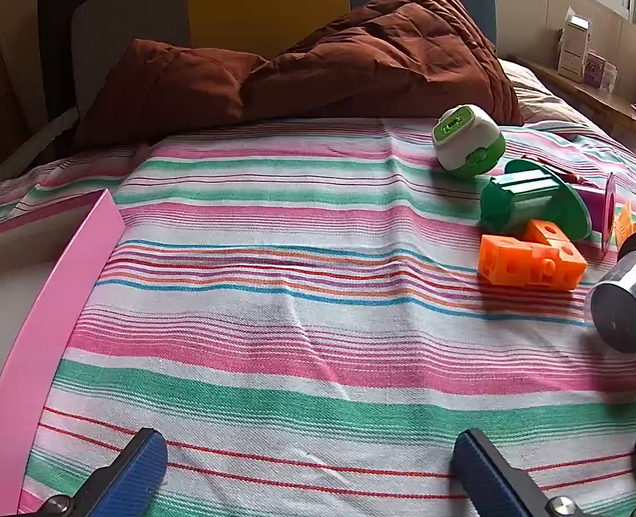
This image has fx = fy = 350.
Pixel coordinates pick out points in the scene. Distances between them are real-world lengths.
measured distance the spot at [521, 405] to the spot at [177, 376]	13.6 cm
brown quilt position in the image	[345, 59]
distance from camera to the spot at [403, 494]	8.7 cm
